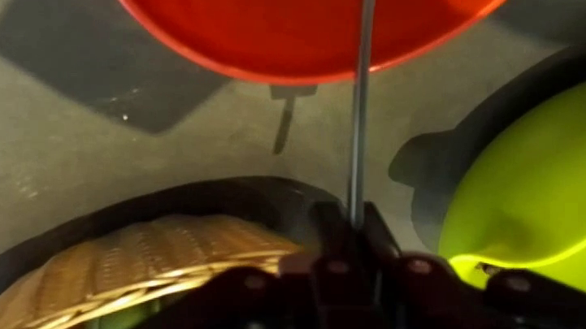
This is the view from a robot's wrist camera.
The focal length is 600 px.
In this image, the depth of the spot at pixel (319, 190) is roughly 12.3 inches.
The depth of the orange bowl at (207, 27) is 7.1 inches.
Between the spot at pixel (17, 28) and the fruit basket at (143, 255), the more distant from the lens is the fruit basket at (143, 255).
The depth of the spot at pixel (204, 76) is 9.1 inches.
